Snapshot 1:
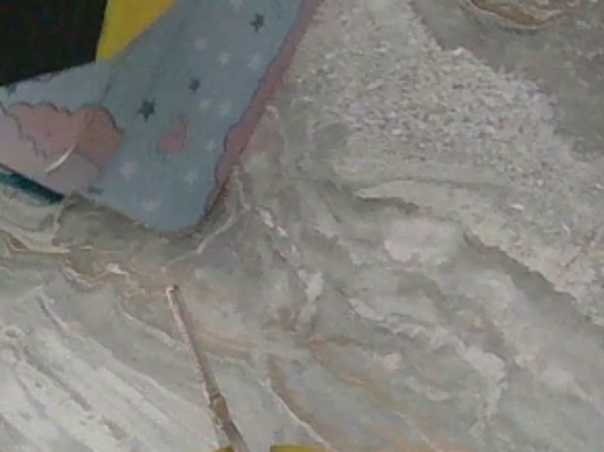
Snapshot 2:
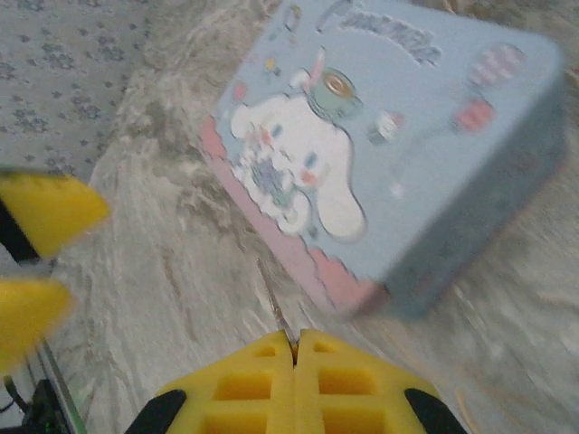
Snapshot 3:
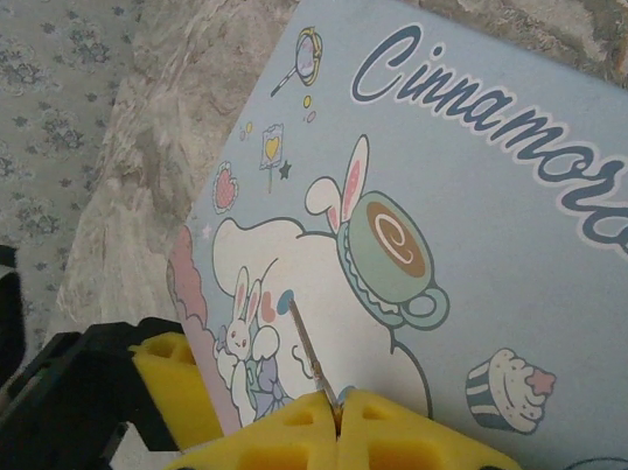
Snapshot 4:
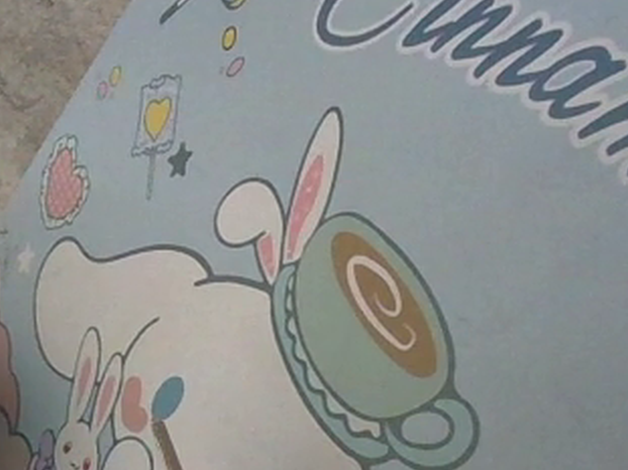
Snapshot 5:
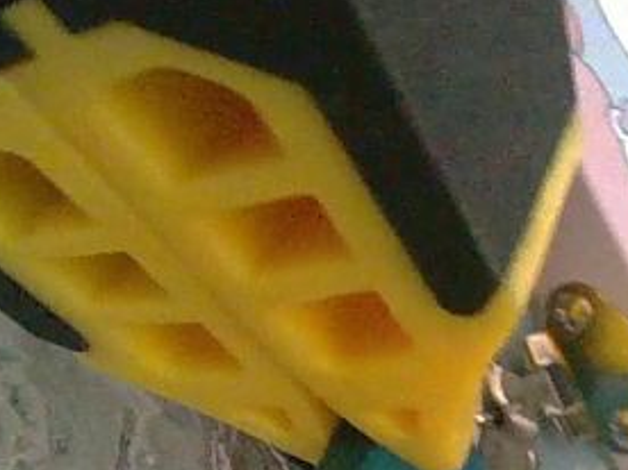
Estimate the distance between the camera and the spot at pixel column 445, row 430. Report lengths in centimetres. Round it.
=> 8cm
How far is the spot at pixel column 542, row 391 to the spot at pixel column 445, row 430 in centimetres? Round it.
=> 3cm
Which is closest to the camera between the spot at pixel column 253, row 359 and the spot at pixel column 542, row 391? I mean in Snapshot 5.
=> The spot at pixel column 253, row 359
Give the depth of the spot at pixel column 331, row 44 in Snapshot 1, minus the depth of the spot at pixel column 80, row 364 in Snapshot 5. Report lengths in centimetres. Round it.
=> 14cm
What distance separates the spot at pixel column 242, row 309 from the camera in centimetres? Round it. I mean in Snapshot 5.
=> 8cm
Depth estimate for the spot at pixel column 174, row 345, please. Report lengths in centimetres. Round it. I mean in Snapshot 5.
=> 9cm
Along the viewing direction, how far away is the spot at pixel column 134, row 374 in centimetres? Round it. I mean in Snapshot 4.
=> 13cm
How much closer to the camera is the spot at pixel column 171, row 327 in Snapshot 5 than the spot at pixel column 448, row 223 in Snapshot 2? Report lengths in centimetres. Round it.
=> 4cm
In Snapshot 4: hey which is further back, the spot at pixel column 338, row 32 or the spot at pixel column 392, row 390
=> The spot at pixel column 338, row 32
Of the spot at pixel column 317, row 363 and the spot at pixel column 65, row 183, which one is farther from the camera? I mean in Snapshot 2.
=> The spot at pixel column 65, row 183
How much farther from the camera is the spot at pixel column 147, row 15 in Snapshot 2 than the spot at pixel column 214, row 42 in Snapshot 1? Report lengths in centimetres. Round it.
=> 39cm
